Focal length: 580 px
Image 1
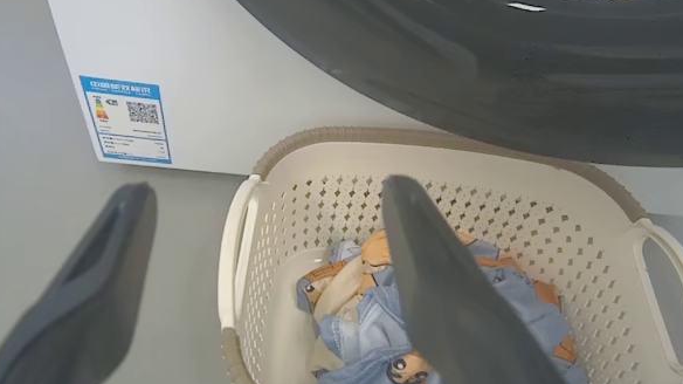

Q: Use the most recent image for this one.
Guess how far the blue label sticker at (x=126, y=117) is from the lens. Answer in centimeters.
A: 46.9 cm
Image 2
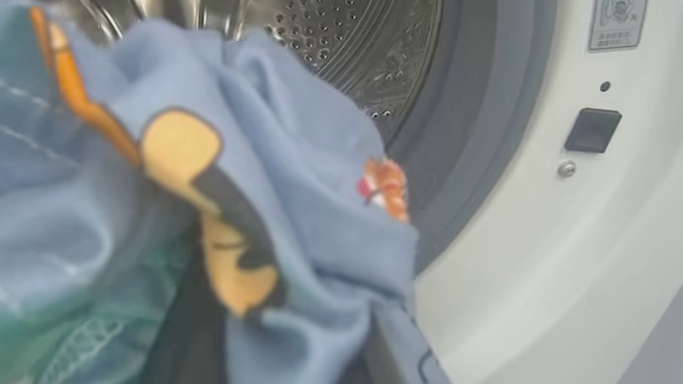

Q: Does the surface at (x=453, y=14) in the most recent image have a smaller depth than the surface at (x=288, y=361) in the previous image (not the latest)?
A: yes
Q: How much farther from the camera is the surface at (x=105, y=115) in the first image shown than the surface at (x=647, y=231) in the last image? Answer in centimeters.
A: 17.0 cm
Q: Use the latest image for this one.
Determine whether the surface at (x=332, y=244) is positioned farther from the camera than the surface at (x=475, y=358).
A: no
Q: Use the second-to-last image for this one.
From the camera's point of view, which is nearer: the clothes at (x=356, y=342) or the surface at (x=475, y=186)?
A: the clothes at (x=356, y=342)
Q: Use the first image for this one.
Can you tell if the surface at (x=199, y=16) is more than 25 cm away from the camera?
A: yes
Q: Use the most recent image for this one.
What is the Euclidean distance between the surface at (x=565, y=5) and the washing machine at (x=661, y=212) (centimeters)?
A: 12.2 cm
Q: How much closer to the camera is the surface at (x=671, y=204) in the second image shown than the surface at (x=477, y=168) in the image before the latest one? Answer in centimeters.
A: 16.8 cm
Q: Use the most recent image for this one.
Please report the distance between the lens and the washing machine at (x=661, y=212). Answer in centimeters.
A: 29.2 cm
